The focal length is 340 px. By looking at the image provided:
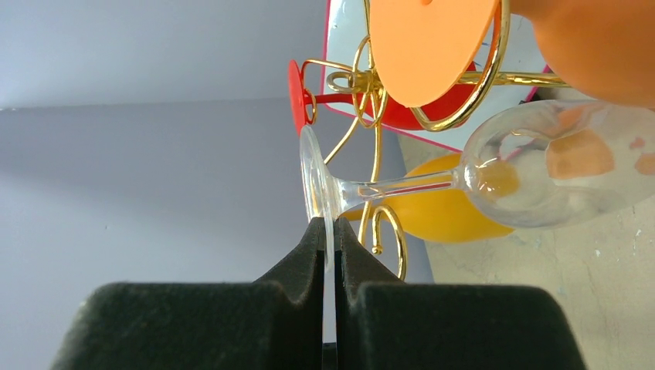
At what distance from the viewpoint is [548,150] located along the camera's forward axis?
6.08 inches

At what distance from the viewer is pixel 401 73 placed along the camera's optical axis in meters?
0.12

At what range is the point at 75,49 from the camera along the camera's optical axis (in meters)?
0.61

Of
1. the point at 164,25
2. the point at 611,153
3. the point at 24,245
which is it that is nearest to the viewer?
the point at 611,153

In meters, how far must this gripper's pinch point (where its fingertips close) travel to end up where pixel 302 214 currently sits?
0.66

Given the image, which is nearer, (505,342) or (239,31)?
(505,342)

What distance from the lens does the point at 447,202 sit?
0.888 ft

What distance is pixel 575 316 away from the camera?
44.2cm

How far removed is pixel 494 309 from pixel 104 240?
2.746 ft

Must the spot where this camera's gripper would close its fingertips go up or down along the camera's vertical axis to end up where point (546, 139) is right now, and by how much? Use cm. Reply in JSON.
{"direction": "up", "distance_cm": 3.9}

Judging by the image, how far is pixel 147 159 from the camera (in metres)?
0.76

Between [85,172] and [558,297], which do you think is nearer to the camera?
[558,297]

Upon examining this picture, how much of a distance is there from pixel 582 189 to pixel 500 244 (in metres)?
0.45

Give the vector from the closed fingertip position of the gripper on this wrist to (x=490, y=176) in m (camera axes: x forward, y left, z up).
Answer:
(0.011, -0.077, 0.022)

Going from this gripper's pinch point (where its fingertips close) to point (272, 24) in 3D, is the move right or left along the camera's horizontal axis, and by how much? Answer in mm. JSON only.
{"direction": "left", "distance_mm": 115}

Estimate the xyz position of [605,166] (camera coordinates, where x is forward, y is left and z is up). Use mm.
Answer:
(152, -125, 11)

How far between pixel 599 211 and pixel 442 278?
619mm

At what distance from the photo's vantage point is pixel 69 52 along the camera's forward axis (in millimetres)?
617

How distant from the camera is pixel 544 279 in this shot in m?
0.48

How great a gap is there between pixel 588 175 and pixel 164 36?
697 millimetres

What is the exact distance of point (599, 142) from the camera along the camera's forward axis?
0.15m

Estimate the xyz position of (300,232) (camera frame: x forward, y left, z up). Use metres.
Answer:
(0.785, 0.077, -0.098)

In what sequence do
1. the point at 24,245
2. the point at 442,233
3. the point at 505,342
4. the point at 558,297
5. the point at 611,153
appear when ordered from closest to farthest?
the point at 505,342, the point at 611,153, the point at 442,233, the point at 558,297, the point at 24,245

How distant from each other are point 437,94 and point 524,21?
378 mm

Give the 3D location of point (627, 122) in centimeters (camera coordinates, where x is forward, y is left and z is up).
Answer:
(15.6, -13.9, 3.2)

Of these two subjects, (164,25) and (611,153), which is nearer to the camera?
(611,153)

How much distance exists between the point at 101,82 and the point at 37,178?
24.5 centimetres
